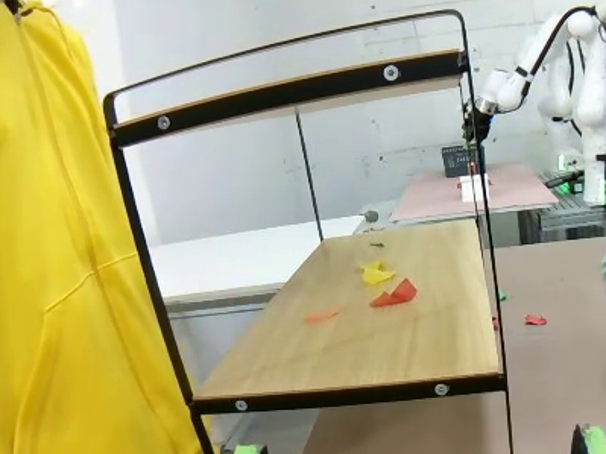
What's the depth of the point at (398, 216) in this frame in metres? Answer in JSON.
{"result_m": 1.97}
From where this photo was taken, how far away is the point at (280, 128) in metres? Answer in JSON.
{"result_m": 3.52}
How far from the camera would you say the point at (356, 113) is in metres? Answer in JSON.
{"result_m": 3.62}
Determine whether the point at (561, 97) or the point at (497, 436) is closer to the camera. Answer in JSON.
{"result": "point at (497, 436)"}
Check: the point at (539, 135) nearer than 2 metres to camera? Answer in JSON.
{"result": false}
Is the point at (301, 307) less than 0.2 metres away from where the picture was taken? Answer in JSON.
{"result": false}
